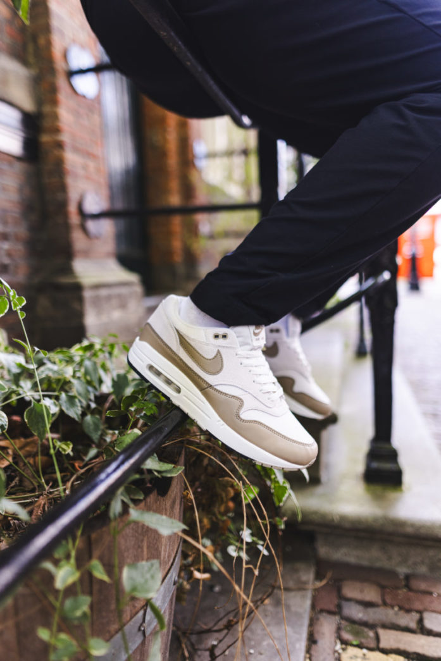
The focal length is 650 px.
At its longest, the white and khaki sneaker at x=223, y=385 measures roughly 27.0 cm.
A string stretched from the white sock at x=197, y=315 to the white and khaki sneaker at x=223, y=385 would measure 9.5 cm.
